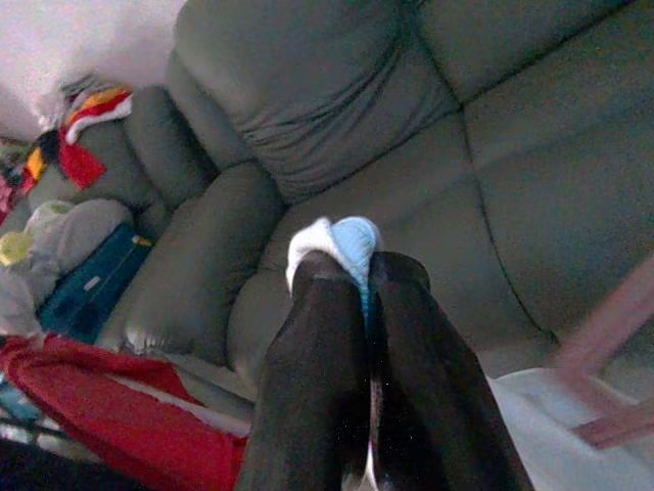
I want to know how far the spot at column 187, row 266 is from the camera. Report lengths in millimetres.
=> 875 millimetres.
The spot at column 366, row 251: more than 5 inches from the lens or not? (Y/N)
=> N.
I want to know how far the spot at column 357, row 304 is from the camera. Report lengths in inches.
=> 2.8 inches.
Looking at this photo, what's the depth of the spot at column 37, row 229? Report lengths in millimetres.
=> 993 millimetres.
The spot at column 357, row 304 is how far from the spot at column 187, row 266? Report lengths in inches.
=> 33.8 inches.
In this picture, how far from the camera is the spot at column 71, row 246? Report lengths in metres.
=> 0.989 metres.
